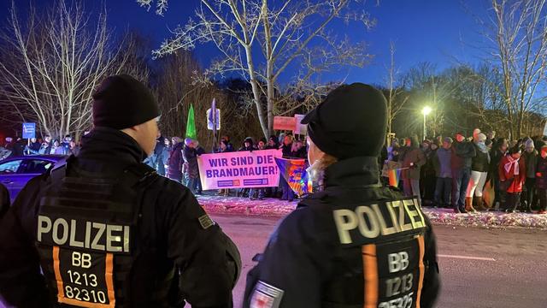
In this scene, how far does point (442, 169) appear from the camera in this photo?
426 inches

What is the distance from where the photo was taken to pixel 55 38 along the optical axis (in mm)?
22641

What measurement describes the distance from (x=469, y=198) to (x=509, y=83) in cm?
595

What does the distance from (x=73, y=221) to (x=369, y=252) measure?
117cm

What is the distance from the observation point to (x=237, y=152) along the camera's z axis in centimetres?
1173

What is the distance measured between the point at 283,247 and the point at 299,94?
1450cm

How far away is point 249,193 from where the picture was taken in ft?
39.5

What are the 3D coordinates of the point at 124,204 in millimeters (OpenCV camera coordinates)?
(-589, 201, 1596)

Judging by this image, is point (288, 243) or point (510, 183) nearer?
point (288, 243)

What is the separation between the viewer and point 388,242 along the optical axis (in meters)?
1.54

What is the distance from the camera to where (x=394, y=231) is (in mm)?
1583

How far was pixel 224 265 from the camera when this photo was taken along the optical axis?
162cm

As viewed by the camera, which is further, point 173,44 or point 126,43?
point 126,43

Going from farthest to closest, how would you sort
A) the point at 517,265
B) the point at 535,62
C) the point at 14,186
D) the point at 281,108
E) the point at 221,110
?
the point at 221,110
the point at 281,108
the point at 535,62
the point at 14,186
the point at 517,265

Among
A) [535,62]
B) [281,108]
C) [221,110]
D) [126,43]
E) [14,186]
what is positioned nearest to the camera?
[14,186]

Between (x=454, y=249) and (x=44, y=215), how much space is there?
22.5ft

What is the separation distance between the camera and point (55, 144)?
18.0 meters

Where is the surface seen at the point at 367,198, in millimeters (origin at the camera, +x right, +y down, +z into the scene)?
(369, 174, 1594)

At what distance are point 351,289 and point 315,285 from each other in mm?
149

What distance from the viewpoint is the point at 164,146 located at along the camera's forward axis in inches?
528

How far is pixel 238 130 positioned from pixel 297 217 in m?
43.2

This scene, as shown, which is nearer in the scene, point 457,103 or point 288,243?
point 288,243

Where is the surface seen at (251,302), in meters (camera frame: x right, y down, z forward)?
(-0.08, 0.53, 1.46)
